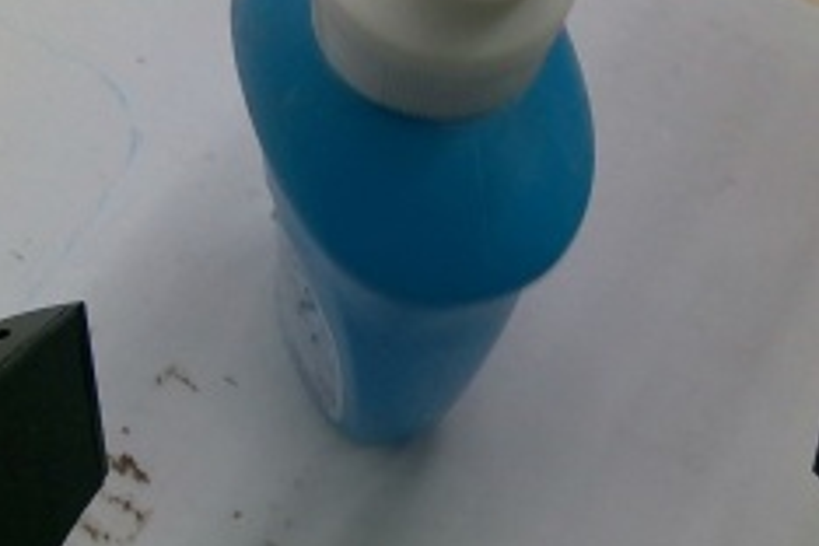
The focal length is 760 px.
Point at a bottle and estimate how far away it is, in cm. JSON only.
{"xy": [411, 75], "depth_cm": 9.0}
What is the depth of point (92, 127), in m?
0.28
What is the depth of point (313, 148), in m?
0.11
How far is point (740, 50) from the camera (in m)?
0.32
